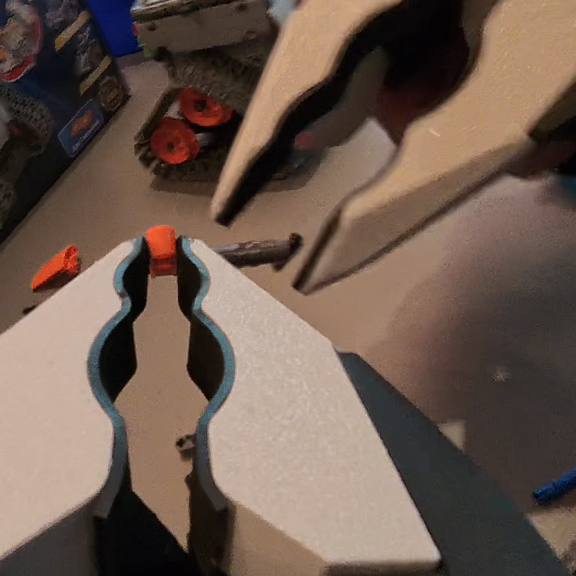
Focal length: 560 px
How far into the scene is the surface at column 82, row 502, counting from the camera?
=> Roughly 65 millimeters.
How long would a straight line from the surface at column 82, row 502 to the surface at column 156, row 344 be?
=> Somewhere around 260 millimeters.
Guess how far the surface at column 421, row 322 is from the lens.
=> 286 millimeters from the camera.
